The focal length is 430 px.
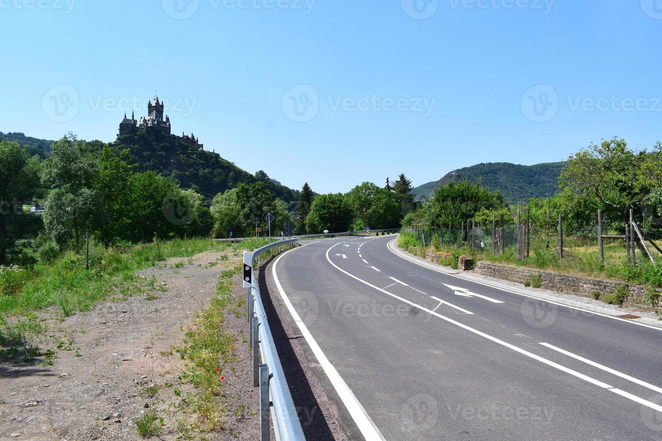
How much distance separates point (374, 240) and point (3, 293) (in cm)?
4831

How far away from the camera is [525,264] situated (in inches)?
664

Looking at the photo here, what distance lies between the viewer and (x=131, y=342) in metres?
7.79

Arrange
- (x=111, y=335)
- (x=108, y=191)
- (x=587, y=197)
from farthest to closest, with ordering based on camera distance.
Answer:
(x=108, y=191)
(x=587, y=197)
(x=111, y=335)

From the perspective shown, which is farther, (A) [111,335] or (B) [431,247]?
(B) [431,247]

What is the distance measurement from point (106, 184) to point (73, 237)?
17.1 metres

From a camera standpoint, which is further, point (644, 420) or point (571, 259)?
point (571, 259)

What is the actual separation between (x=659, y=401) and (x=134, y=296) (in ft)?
40.9

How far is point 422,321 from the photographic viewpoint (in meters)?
9.77

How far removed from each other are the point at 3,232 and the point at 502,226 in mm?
41796

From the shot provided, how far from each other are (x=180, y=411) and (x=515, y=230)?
1792cm

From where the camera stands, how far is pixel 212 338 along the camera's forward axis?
23.8 ft

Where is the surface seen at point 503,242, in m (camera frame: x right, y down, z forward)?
(8.22, 1.04, 20.45)

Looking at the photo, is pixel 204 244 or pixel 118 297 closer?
pixel 118 297

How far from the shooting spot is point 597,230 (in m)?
13.5

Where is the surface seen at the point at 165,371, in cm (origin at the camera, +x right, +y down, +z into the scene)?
(-235, 214, 609)

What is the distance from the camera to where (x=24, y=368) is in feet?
20.0

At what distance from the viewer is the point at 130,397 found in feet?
16.7

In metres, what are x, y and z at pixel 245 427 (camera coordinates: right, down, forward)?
(-0.85, 2.06, 4.26)

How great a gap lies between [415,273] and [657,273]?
1105 cm

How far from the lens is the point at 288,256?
31.0 metres

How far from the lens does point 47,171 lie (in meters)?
41.8

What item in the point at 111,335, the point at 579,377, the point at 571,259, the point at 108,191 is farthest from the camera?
the point at 108,191
